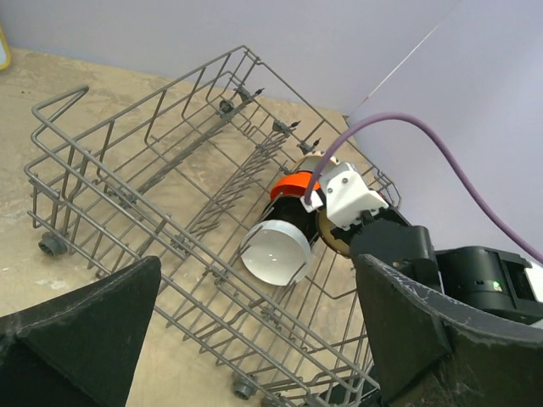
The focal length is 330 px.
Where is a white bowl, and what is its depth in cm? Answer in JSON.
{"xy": [277, 250], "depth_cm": 54.4}
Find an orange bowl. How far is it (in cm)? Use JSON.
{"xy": [293, 186], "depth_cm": 58.5}
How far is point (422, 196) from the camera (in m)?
0.92
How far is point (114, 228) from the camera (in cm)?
50.7
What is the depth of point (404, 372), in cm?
9.4
